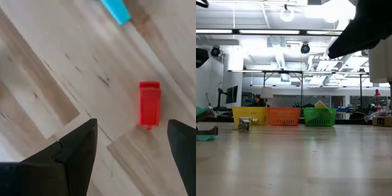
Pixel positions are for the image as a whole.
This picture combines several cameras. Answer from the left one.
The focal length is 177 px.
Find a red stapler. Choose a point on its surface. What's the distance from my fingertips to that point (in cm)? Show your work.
Where the fingertips would meet: pixel (136, 130), depth: about 11.0 cm
Red stapler: pixel (149, 103), depth: about 14.6 cm
Ahead = object depth - fingertip depth = 14.6 - 11.0 = 3.6 cm
Right of the fingertips: about 1.5 cm
Down from the fingertips: about -1.6 cm
Straight-line distance = sqrt(ahead^2 + right^2 + down^2) = sqrt(3.6^2 + 1.5^2 + (-1.6)^2) = 4.2 cm
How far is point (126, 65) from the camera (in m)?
0.165
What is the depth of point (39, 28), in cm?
17.1
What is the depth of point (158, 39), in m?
0.160
